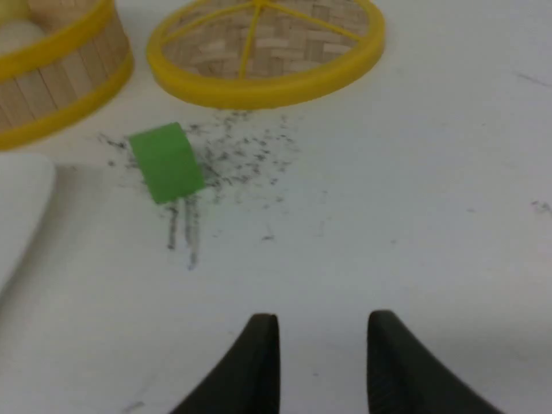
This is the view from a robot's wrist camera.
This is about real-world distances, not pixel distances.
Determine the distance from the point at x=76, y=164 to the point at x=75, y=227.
5.9 cm
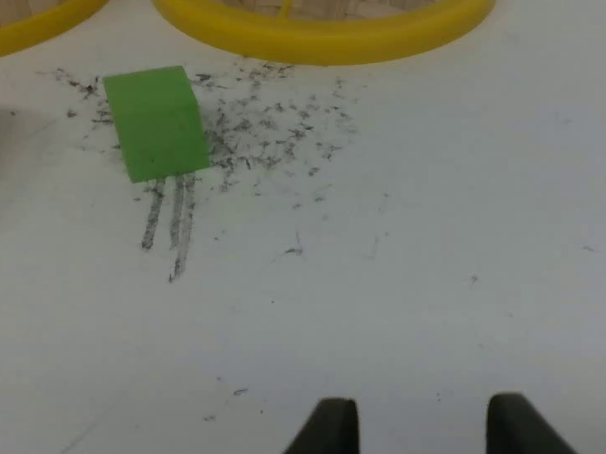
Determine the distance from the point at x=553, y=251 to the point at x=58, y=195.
18.7 cm
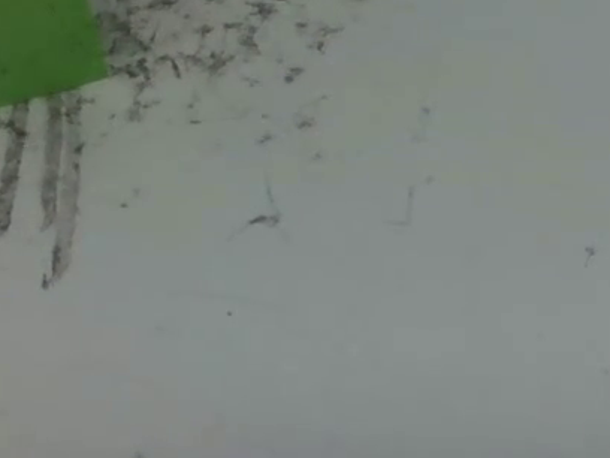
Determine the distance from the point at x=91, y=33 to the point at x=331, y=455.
11.5 cm
